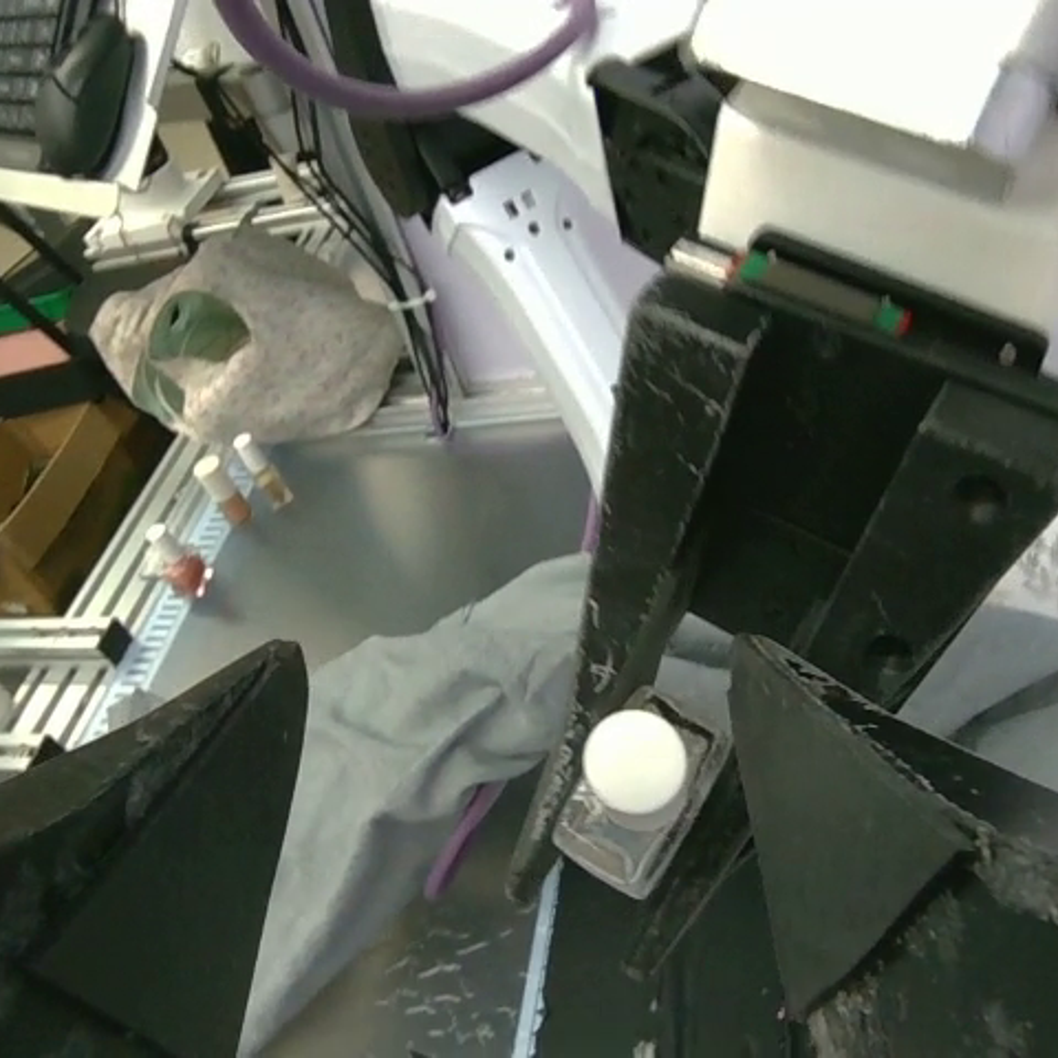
If the white cap @ <631, 750> is towed to the right on screen, is it being pulled toward the bottle @ <274, 486>? no
If this photo were rotated 180 degrees, would the bottle @ <274, 486> end up right of centre? yes
In a depth visualization where nearer surfaces are drawn brighter, which would appear darker, the bottle @ <274, 486> or the white cap @ <631, 750>? the bottle
